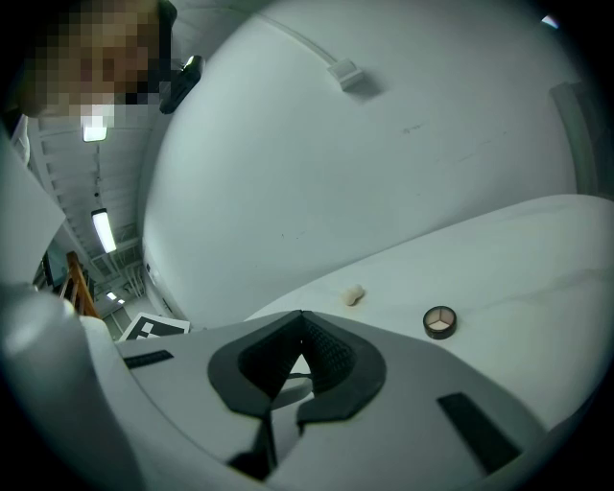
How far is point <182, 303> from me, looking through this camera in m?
1.584 m
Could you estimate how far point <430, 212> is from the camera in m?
0.367 m
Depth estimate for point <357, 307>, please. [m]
0.297 m
